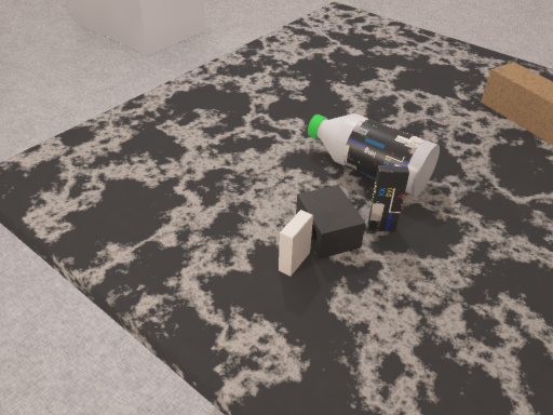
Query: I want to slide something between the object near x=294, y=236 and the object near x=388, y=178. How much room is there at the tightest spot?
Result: About 0.08 meters.
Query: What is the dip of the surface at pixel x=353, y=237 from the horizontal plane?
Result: About 90 deg.
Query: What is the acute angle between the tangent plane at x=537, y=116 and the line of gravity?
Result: About 0 deg.
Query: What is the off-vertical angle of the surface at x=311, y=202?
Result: About 89 deg.
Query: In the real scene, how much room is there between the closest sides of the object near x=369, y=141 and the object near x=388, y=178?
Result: About 0.04 meters.
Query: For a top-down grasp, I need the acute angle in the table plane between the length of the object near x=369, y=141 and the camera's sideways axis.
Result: About 36 deg.
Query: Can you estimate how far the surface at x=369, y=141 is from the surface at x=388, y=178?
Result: About 0.10 meters.
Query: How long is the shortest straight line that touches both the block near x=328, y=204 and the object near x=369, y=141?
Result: About 0.06 meters.
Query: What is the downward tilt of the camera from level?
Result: About 42 deg.
